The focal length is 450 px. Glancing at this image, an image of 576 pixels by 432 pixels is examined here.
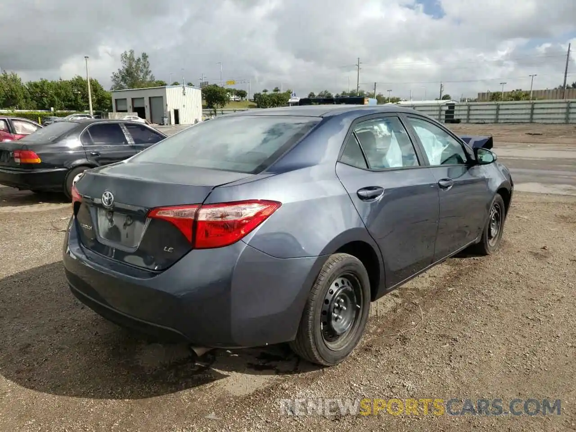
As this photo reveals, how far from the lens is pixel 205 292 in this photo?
2238 mm

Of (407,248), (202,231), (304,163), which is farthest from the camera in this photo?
(407,248)

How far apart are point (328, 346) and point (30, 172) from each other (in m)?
6.62

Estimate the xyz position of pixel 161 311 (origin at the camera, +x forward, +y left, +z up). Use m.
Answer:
(2.31, 0.65, -0.49)

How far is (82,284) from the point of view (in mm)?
2725

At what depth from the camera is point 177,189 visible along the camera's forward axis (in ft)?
7.73

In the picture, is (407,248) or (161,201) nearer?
(161,201)

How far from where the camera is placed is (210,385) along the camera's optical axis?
2699 mm

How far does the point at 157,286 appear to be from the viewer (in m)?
2.29

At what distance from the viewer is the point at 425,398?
8.42 feet

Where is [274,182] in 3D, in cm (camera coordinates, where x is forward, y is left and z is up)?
(245, 7, 18)

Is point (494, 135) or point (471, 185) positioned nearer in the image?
point (471, 185)

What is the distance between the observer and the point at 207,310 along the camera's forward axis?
226 centimetres

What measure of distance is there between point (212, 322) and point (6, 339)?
1.89m

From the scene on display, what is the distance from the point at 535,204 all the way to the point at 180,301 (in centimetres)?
738

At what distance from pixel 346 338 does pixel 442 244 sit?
1364 mm

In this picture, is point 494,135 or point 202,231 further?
point 494,135

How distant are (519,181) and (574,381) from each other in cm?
869

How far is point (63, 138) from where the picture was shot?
7.80 metres

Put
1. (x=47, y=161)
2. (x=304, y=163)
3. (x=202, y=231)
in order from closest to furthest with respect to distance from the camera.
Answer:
(x=202, y=231) → (x=304, y=163) → (x=47, y=161)

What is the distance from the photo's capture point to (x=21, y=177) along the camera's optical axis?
24.5 ft

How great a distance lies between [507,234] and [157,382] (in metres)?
4.97

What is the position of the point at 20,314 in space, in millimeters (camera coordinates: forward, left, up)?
(3605, 2138, -784)
